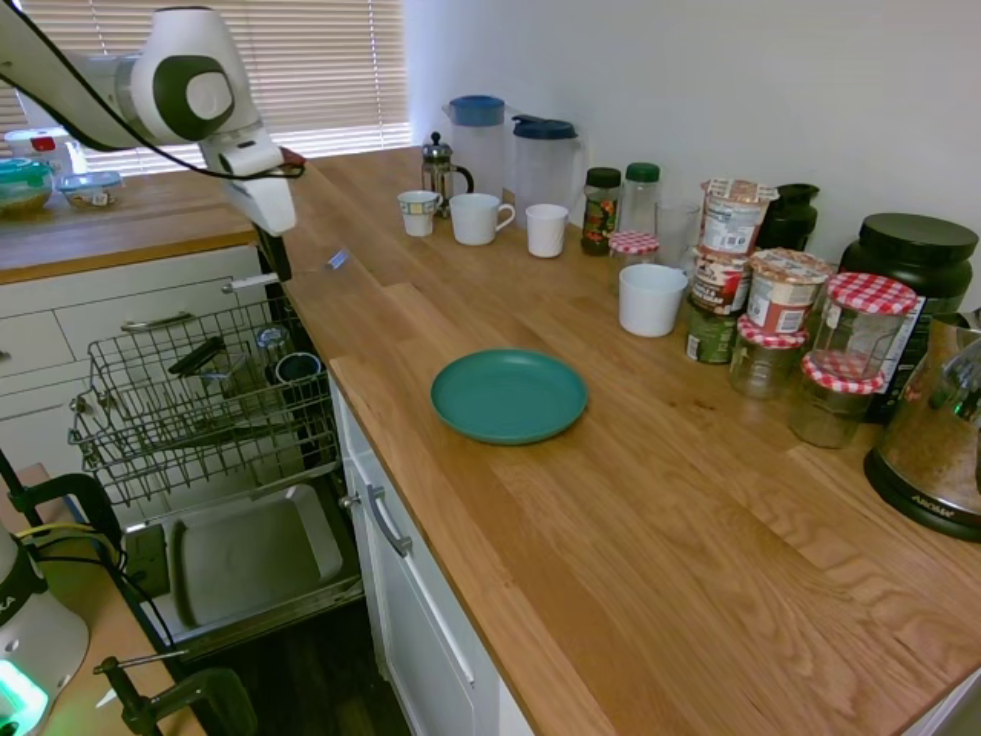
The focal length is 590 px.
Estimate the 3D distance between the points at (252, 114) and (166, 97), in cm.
13.7
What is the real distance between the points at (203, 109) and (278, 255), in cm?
24.0
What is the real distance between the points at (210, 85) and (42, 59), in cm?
15.5
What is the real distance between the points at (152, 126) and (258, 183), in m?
0.125
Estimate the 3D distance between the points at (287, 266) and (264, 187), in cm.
16.4
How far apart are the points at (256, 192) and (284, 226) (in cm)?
5.2
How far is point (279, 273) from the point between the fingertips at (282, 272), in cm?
1.4
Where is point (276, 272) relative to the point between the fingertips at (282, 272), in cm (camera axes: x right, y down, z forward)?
-0.3, 0.3, -1.7
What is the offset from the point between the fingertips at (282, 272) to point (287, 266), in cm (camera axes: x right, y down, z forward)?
1.1, -0.7, -1.3
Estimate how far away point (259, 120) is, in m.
0.755
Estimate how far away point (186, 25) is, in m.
0.652
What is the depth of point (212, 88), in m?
0.655
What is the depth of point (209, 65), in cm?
65.1
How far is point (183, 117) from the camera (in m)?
0.631
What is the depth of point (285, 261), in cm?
86.9
